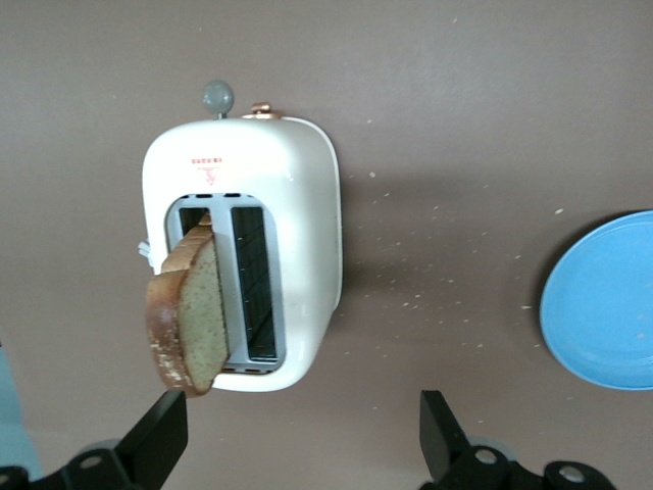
1. is the bread slice at <187, 331> close enough for the fingertips if they can only reach 5.7 cm? Reply YES or NO.
NO.
2. I need the bread slice at <187, 331> at the blue plate at <597, 296>. Do I move it left or right in the picture?
right
3. Hey, in this wrist-cam shot, is the white toaster at <259, 170> down or up from the blue plate at <597, 296>?
up
4. Relative to the blue plate at <597, 296>, tell me if the white toaster at <259, 170> is right or left in the image.
left
5. Thinking about the blue plate at <597, 296>, would the bread slice at <187, 331> need to go farther away from the camera or closer to the camera to end up in the same spot?
farther
6. Which way does the blue plate at <597, 296> need to move relative to the camera to reach the white toaster at <259, 170>, farther or closer?
closer
